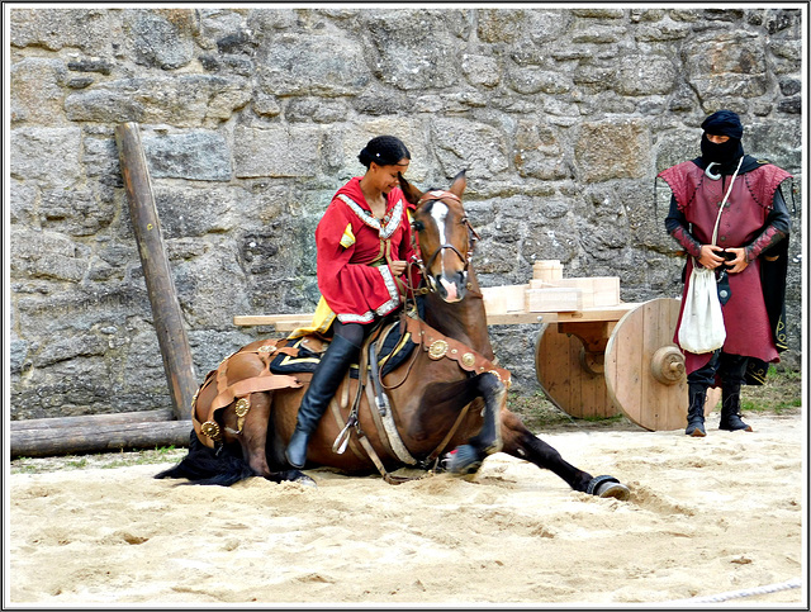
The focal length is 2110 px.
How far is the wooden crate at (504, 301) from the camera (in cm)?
1332.0
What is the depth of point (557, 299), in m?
12.906
